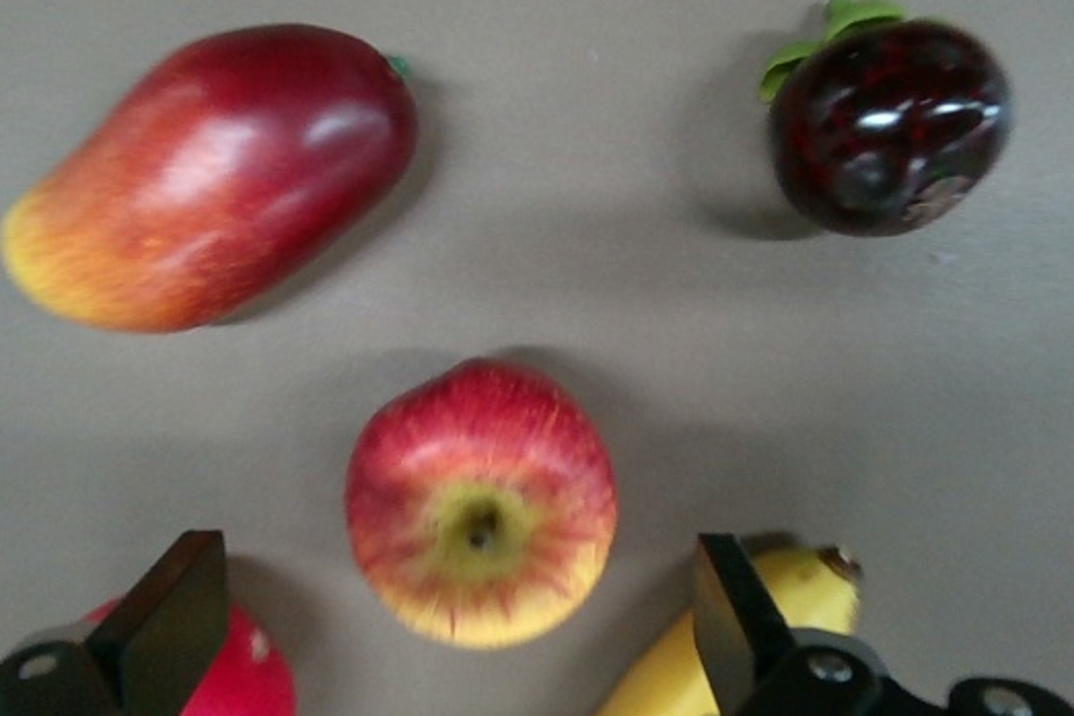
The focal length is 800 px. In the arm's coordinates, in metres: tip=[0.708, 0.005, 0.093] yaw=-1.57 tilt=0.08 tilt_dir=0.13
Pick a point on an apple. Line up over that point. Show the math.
Apple: pixel (478, 490)
Spot straight below the gripper: (471, 528)
Offset right in the picture ≈ 0.002 m
Offset up in the picture ≈ 0.010 m
Picture right, in the arm's axes = (cos(yaw), sin(yaw)) = (cos(-1.57), sin(-1.57)) = (0.001, -1.000)
Picture up, in the arm's axes = (-sin(yaw), cos(yaw)) = (1.000, 0.001)
Move = offset right · picture right + offset up · picture up = 0.002 · (0.001, -1.000) + 0.010 · (1.000, 0.001) = (0.010, -0.002) m
New position = tip + move = (0.708, 0.005) + (0.010, -0.002) = (0.718, 0.003) m
Length of the move = √(0.010² + (-0.002)²) = 0.010 m
Already lined up (within 0.02 m)? 0.010 < 0.02, so yes
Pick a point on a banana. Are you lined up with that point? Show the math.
Banana: pixel (661, 700)
Spot straight below the gripper: (471, 528)
Offset right in the picture ≈ 0.052 m
Offset up in the picture ≈ -0.062 m
Picture right, in the arm's axes = (cos(yaw), sin(yaw)) = (cos(-1.57), sin(-1.57)) = (0.001, -1.000)
Picture up, in the arm's axes = (-sin(yaw), cos(yaw)) = (1.000, 0.001)
Move = offset right · picture right + offset up · picture up = 0.052 · (0.001, -1.000) + (-0.062) · (1.000, 0.001) = (-0.062, -0.052) m
New position = tip + move = (0.708, 0.005) + (-0.062, -0.052) = (0.646, -0.047) m
Length of the move = √((-0.062)² + (-0.052)²) = 0.081 m
Lined up (within 0.02 m)? 0.081 ≥ 0.02, so no
